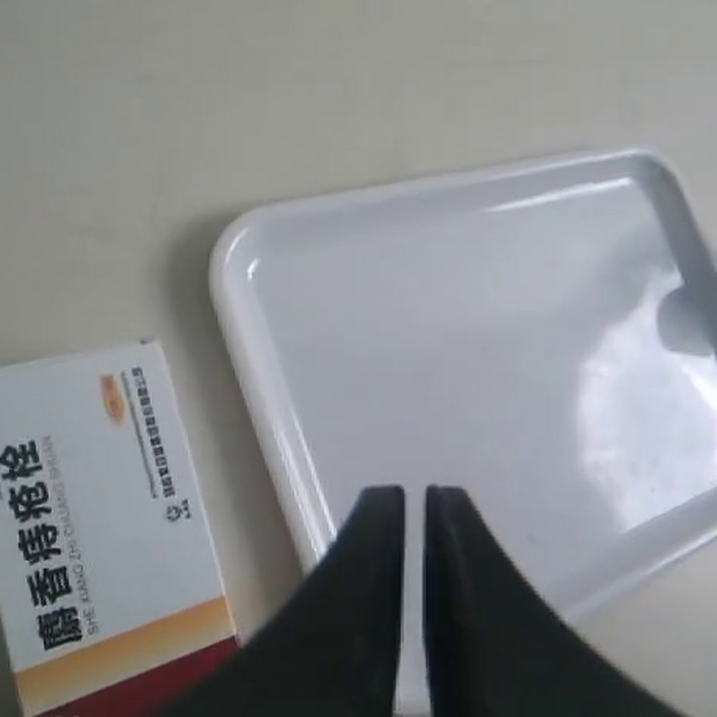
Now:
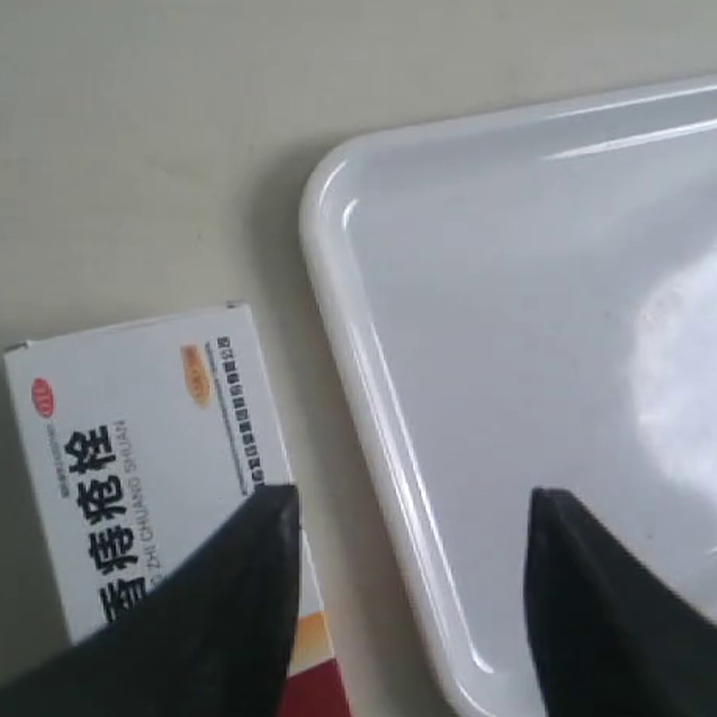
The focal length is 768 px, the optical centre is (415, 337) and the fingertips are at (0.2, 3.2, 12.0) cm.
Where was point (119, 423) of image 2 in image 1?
[46, 438]
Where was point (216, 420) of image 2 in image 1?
[130, 436]
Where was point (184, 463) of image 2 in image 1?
[102, 471]
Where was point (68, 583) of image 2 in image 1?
out of view
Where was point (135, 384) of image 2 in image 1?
[60, 406]
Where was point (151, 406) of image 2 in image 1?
[73, 424]
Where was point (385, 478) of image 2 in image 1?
[287, 489]
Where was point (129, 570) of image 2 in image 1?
[53, 560]
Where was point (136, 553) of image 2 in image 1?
[60, 546]
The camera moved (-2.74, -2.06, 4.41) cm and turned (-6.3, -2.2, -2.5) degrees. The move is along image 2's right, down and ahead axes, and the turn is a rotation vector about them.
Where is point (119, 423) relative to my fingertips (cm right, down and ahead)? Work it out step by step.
In image 1: (46, 438)
Lens distortion: small
Without the rotation = (46, 438) rotated by (6.3, 2.2, 2.5) degrees = (82, 337)
Parallax in y = 337 - 423 = -86 px
Pixels from centre = 337 - 337 = 0 px
Depth = (focal length * move down - pixels from centre * move ahead) / parallax = (768 * (-2.06) - 0 * 4.41) / (-86) = (-1582.08 - 0) / (-86) = -1582.08 / (-86) = 18.4 cm
Right of the camera = (x - centre x) * depth / focal length = (119 - 415) * 18.4 / 768 = -7.1 cm
Down from the camera = (y - centre y) * depth / focal length = (423 - 337) * 18.4 / 768 = 2.1 cm
From the fingertips = (right, down, depth) - fingertips = (-7.1, 2.1, 18.4) - (0.2, 3.2, 12.0) = (-7.3, -1.1, 6.4) cm
Between the fingers? no
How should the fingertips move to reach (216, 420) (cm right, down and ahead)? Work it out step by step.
In image 1: (130, 436)
Lens distortion: small
Without the rotation = (130, 436) rotated by (6.3, 2.2, 2.5) degrees = (163, 339)
Parallax in y = 339 - 420 = -81 px
Pixels from centre = 339 - 337 = 2 px
Depth = (focal length * move down - pixels from centre * move ahead) / parallax = (768 * (-2.06) - 2 * 4.41) / (-81) = (-1582.08 - 8.82) / (-81) = -1590.9 / (-81) = 19.6 cm
Right of the camera = (x - centre x) * depth / focal length = (216 - 415) * 19.6 / 768 = -5.1 cm
Down from the camera = (y - centre y) * depth / focal length = (420 - 337) * 19.6 / 768 = 2.1 cm
From the fingertips = (right, down, depth) - fingertips = (-5.1, 2.1, 19.6) - (0.2, 3.2, 12.0) = (-5.3, -1.1, 7.6) cm
Between the fingers? no
